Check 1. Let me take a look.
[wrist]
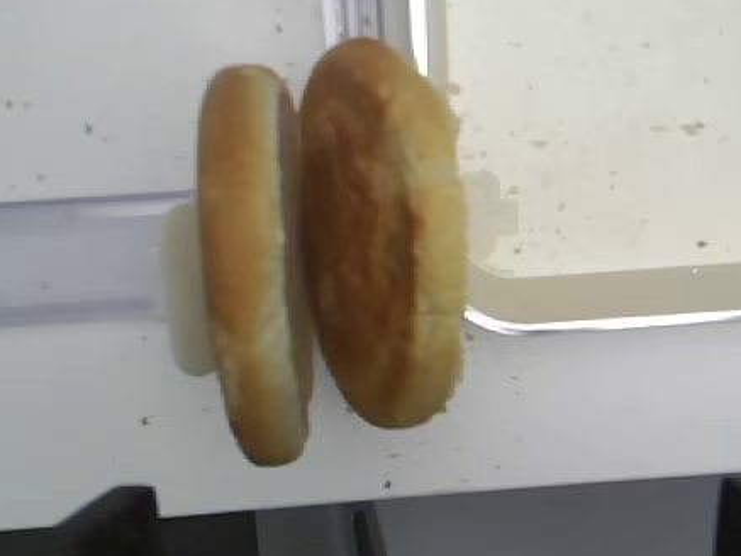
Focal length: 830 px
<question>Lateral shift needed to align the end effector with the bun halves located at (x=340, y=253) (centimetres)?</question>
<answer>About 2.3cm left.</answer>
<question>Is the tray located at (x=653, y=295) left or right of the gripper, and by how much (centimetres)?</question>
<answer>6.3cm right to line up with the tray located at (x=653, y=295).</answer>
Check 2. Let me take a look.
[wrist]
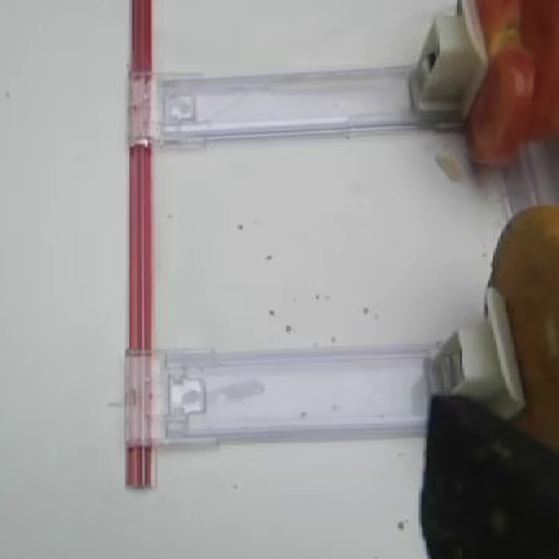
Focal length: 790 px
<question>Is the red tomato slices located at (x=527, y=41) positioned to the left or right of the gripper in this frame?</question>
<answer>Right!</answer>
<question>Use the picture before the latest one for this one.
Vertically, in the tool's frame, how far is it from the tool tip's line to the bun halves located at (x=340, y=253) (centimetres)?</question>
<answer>Go 1.9cm up.</answer>
